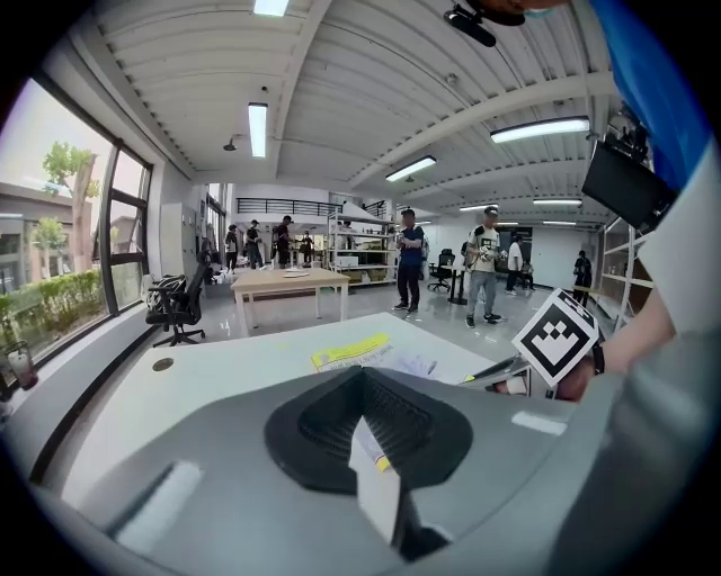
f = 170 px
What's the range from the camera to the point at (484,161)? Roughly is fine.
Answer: ~2.4 m
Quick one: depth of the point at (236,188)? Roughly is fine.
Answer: ~4.3 m
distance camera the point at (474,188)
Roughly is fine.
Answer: ~3.7 m
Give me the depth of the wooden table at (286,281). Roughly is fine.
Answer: ~1.3 m
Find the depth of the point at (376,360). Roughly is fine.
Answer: ~0.3 m
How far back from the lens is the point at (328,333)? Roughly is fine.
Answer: ~0.5 m
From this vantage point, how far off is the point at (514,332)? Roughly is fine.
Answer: ~2.0 m
